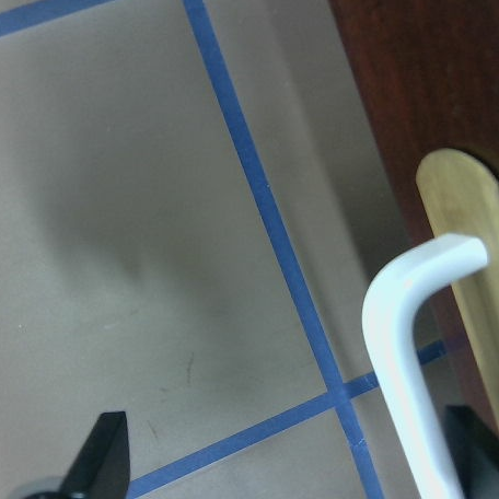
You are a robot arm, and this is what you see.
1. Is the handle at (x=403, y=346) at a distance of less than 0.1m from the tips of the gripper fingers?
yes
